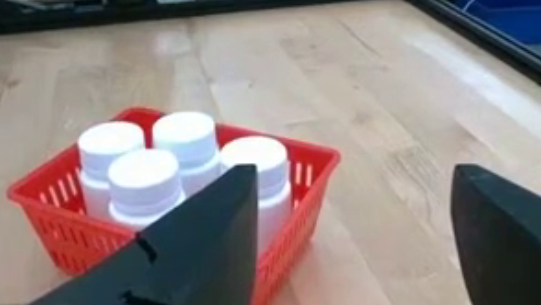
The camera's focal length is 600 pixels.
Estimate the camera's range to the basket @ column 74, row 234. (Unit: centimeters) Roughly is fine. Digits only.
31
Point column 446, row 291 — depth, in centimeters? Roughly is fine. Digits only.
33
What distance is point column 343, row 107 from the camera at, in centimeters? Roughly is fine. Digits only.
51
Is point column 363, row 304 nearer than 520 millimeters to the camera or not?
Yep
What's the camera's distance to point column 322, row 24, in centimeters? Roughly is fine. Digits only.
69
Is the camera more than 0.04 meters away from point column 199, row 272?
Yep
